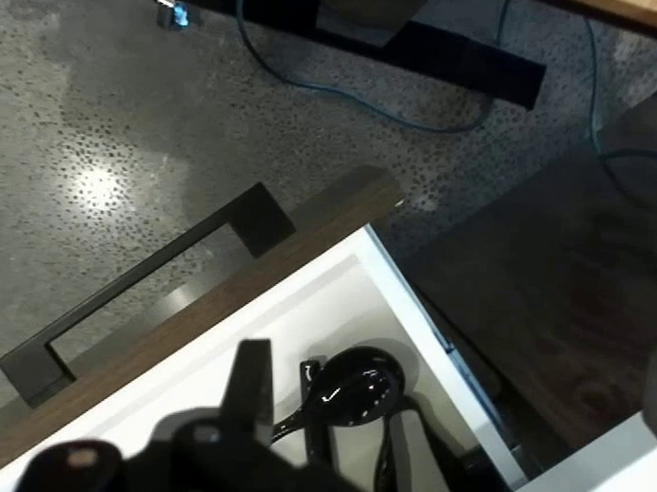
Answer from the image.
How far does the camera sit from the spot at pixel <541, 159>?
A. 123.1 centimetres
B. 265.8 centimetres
A
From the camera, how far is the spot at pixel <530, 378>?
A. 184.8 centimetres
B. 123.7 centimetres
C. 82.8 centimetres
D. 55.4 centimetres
D
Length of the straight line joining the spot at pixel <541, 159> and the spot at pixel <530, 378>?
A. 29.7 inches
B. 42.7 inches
A
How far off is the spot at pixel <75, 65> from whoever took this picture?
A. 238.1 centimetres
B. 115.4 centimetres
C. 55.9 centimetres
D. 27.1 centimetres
B
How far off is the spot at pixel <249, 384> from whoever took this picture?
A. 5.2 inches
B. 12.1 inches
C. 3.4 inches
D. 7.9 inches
A
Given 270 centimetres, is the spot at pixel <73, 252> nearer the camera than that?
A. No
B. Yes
B
